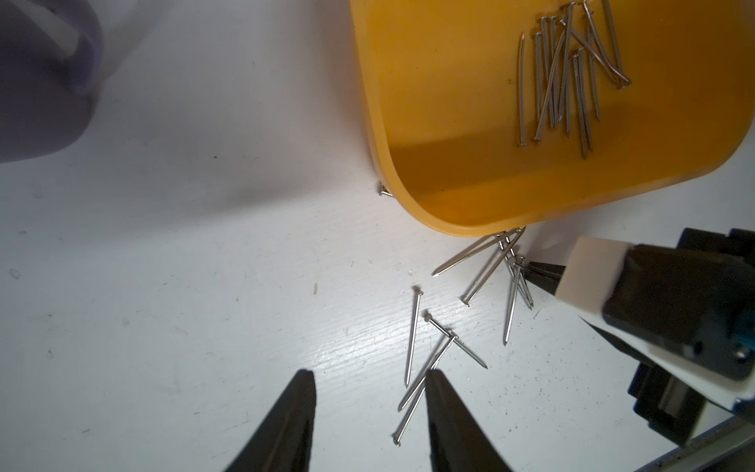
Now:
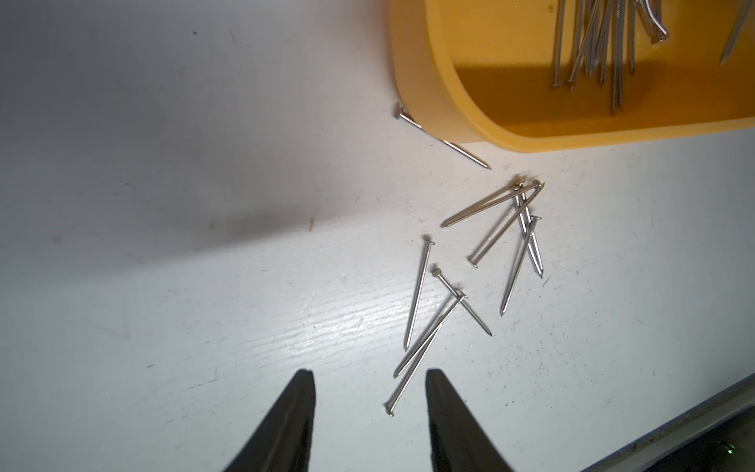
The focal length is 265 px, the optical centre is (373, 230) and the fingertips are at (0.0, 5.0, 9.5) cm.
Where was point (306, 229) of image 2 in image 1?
[311, 293]
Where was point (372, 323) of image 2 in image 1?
[374, 365]
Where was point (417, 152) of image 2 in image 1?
[400, 218]
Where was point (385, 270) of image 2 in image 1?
[381, 319]
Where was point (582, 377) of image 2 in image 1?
[587, 399]
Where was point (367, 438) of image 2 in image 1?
[379, 466]
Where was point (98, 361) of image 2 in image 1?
[157, 411]
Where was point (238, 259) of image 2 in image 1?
[258, 323]
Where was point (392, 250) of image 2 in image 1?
[386, 301]
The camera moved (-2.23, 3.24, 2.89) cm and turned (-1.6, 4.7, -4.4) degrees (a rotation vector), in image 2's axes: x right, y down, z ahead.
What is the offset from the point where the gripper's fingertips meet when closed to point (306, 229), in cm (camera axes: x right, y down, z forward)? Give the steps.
In image 1: (311, 293)
Lens distortion: small, but non-square pixels can throw off triangulation
Estimated depth ≈ 15.4 cm
Right of the camera = (x - centre x) · depth / focal length = (306 - 373) · 15.4 / 265 = -3.9 cm
Down from the camera = (y - centre y) · depth / focal length = (229 - 230) · 15.4 / 265 = -0.1 cm
Offset = (right, down, depth) - fingertips = (-3.9, -0.1, 15.4) - (0.0, 5.0, 9.5) = (-3.9, -5.1, 5.9) cm
Is that point where the fingertips would close? no
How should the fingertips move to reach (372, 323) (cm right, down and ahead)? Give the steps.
In image 1: (374, 365)
Lens distortion: small, but non-square pixels can throw off triangulation
Estimated depth ≈ 17.5 cm
Right of the camera ≈ -0.1 cm
Down from the camera ≈ 5.7 cm
Offset = (right, down, depth) - fingertips = (-0.1, 5.7, 17.5) - (0.0, 5.0, 9.5) = (-0.1, 0.7, 8.0) cm
Is that point where the fingertips would close? no
